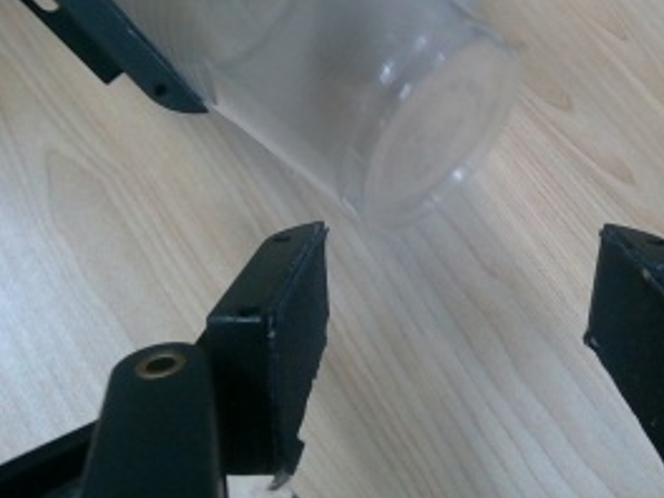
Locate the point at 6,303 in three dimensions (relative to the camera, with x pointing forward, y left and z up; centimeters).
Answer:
(22.0, 12.0, -2.0)

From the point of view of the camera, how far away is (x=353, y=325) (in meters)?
0.227

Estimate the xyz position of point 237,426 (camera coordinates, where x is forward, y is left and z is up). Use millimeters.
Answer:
(78, 13, -24)

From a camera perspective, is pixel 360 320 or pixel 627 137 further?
pixel 627 137

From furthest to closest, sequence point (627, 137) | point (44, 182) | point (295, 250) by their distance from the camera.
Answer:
point (627, 137) → point (44, 182) → point (295, 250)

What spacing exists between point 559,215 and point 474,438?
0.112 metres

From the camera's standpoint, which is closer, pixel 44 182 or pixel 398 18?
pixel 398 18

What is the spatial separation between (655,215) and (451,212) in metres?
0.107

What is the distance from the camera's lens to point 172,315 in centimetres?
22.3

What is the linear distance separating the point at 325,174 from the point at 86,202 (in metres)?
0.152

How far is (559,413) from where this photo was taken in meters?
0.220

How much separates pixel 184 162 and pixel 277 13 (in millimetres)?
139

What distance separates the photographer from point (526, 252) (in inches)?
9.56

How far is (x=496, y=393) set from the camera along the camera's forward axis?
222 millimetres

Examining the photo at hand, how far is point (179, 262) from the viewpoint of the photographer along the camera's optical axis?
23.0 cm

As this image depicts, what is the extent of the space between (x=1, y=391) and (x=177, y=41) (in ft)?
0.497

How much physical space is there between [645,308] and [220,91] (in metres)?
0.102

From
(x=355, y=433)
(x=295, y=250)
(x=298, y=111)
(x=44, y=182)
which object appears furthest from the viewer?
(x=44, y=182)

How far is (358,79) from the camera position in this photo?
0.106 metres

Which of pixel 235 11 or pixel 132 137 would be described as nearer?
pixel 235 11

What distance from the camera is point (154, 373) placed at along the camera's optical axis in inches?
2.87

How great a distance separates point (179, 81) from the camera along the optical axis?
0.440ft

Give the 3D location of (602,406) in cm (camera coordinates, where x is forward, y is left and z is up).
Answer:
(22.3, -11.7, -6.8)
